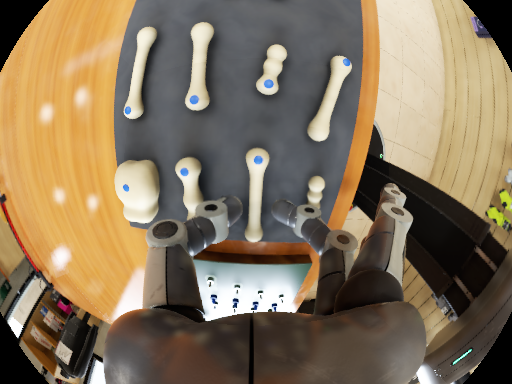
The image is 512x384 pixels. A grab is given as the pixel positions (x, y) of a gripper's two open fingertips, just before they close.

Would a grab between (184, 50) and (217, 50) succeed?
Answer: Yes

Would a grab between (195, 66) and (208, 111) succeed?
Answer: No

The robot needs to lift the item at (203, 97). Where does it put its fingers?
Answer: [[183, 68], [219, 64]]

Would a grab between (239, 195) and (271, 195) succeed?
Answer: Yes

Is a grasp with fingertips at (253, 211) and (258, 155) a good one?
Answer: No

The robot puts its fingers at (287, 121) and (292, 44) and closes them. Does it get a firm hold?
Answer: No

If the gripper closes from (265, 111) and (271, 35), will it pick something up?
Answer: Yes

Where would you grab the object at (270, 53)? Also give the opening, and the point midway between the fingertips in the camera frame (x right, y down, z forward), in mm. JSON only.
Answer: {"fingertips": [[250, 66], [291, 76]], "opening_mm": 38, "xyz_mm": [14, -108, 125]}

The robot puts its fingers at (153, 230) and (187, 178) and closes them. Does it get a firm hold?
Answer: No

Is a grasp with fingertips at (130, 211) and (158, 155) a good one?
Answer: Yes

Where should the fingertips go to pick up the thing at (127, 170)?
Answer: [[122, 156], [166, 214]]

